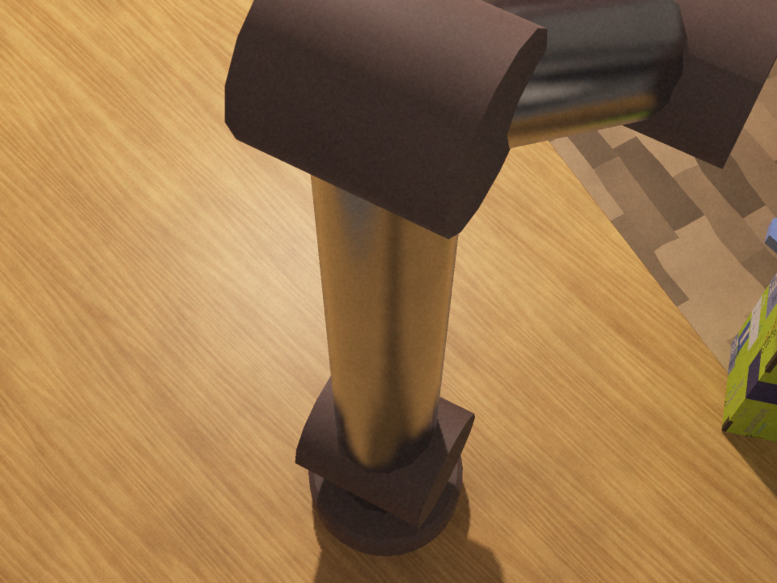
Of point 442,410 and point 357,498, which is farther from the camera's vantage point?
point 357,498

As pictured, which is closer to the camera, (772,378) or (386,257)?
(386,257)

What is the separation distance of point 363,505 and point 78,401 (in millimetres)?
229

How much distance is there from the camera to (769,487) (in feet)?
2.979

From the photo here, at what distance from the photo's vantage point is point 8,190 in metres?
1.006

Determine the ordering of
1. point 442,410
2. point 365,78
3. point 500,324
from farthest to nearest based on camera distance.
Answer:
1. point 500,324
2. point 442,410
3. point 365,78

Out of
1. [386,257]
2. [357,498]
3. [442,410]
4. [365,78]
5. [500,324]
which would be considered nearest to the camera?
[365,78]

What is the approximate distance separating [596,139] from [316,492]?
368 millimetres

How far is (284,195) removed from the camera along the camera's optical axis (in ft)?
3.298

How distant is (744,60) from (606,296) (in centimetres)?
47.4

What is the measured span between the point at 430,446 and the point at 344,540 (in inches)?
5.35

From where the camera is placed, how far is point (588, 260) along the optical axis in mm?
982

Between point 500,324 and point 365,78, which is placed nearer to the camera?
point 365,78

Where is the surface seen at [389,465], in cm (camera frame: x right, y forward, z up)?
(0.1, 76.6, -10.3)

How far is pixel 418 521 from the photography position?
792mm

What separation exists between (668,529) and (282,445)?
0.277 meters

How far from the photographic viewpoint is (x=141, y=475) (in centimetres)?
91.0

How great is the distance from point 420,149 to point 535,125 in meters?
0.072

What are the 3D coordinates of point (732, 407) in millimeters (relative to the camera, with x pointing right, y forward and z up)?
(240, 899, -81)

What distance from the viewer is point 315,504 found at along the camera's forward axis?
880 millimetres

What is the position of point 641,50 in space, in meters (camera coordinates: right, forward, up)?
(0.097, 0.495, 0.092)

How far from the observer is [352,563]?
88.5cm

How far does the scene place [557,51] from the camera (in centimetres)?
46.7
